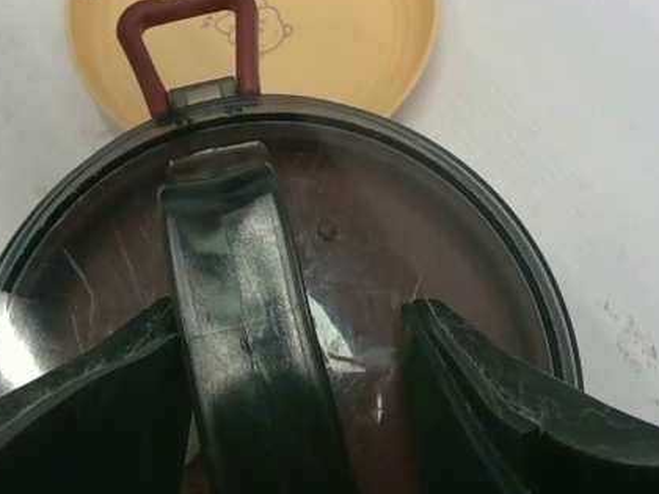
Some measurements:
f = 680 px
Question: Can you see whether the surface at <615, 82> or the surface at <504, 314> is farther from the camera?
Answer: the surface at <615, 82>

